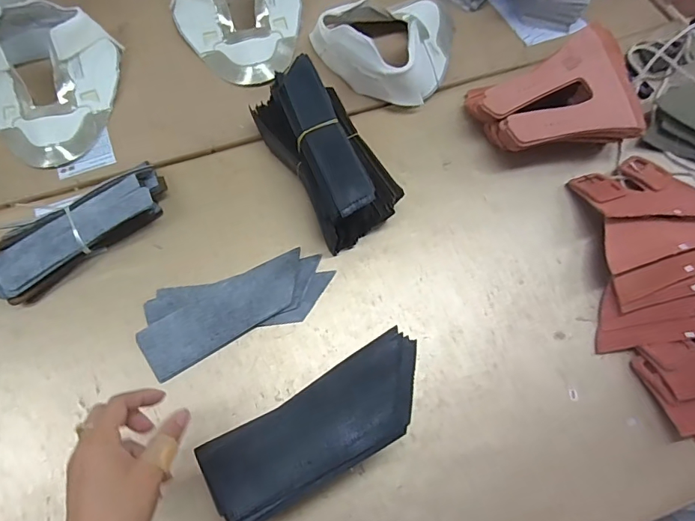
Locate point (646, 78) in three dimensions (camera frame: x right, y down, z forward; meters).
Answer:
(0.412, -0.255, 0.672)

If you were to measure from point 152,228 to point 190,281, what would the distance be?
82 mm

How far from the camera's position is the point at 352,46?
562 millimetres

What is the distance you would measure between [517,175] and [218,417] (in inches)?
17.80

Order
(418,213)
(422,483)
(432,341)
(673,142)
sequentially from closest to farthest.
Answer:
(422,483)
(432,341)
(418,213)
(673,142)

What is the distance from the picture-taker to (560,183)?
58.7 centimetres

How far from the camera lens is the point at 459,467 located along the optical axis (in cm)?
45.6

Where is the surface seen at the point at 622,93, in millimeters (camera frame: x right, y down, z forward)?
(323, -200, 570)

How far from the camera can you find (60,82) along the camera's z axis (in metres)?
0.537

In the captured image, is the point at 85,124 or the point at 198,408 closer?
the point at 198,408

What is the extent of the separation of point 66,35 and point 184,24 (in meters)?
0.159

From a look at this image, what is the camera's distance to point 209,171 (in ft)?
1.812

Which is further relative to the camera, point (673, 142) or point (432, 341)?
point (673, 142)

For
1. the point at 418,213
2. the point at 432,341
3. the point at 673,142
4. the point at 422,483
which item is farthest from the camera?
the point at 673,142

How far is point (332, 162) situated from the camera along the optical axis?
18.09 inches

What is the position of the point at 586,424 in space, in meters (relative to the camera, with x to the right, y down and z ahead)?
(0.232, 0.161, 0.483)

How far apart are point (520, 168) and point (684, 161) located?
0.206m

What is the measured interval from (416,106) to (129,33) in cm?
42.8

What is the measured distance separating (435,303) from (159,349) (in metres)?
0.300

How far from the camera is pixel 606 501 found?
45.9 centimetres

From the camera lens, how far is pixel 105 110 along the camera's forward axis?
0.560 metres

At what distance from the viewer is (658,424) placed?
0.489m

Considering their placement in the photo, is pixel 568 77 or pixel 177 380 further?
pixel 568 77
